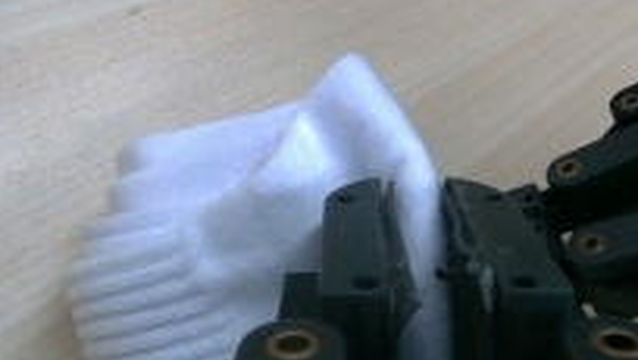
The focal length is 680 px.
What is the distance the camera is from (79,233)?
142 millimetres

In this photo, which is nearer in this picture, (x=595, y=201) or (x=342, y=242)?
(x=342, y=242)

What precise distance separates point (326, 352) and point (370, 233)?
2.4cm

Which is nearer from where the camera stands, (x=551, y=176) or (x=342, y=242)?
(x=342, y=242)

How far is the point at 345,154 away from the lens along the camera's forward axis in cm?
11.2

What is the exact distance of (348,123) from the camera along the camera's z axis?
111 millimetres

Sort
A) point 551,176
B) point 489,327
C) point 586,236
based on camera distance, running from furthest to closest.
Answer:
point 551,176 → point 586,236 → point 489,327

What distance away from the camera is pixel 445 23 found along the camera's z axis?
231 mm

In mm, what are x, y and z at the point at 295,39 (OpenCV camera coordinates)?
(-6, -40, 193)

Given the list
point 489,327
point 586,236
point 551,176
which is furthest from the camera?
point 551,176

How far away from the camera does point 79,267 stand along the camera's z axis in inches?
4.20

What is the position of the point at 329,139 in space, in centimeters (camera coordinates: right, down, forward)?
(0.2, -0.7, 11.2)

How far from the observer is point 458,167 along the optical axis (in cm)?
20.7

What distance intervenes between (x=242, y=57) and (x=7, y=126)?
61 millimetres

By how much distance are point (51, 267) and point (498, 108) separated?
15.3cm

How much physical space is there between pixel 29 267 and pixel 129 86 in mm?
48

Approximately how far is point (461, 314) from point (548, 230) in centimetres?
7.5

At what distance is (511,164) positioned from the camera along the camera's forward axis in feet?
0.724

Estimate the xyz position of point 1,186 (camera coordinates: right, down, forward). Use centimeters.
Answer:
(-6.2, 0.1, 13.7)

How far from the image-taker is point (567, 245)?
132 millimetres

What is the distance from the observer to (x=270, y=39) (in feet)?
0.616

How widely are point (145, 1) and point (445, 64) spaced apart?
0.327 feet

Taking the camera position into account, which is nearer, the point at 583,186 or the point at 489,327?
the point at 489,327
